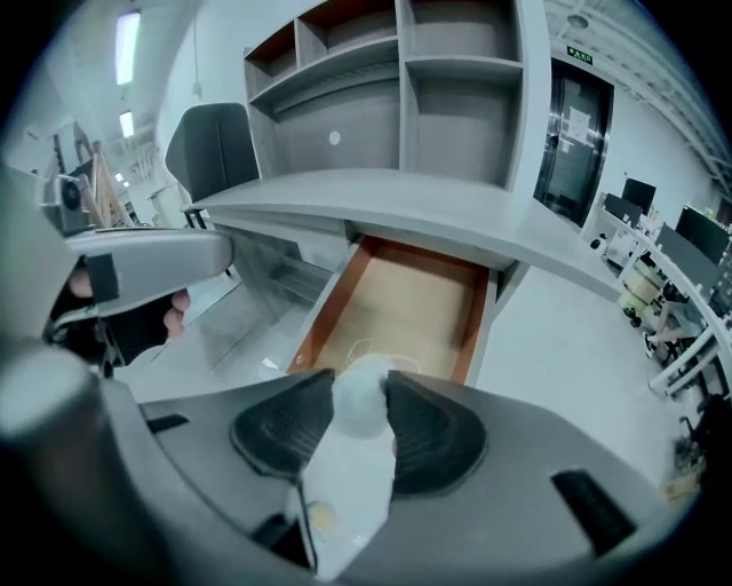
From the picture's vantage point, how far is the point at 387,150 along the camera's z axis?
0.453m

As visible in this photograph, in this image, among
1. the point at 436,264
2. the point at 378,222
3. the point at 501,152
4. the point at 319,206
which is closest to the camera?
the point at 378,222

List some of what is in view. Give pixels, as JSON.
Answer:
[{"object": "chair", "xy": [212, 150]}]

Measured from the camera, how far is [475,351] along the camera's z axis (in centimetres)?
14.8

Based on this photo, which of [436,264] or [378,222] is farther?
[436,264]

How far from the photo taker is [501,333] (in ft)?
1.248

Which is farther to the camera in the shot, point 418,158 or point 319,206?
point 418,158

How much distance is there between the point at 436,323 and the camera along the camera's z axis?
0.733ft

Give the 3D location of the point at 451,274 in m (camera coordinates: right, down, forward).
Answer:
(0.135, -0.022, 0.251)

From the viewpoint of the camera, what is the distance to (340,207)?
15.4cm

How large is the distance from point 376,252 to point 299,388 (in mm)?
259

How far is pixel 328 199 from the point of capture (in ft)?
0.595

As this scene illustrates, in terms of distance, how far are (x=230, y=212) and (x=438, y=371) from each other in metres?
0.546

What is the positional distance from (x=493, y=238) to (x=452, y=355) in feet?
0.519

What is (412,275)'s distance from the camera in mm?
264

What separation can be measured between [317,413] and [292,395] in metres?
0.030

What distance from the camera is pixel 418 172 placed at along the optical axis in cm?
39.6

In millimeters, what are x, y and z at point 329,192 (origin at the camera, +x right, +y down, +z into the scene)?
(-46, -127, 210)
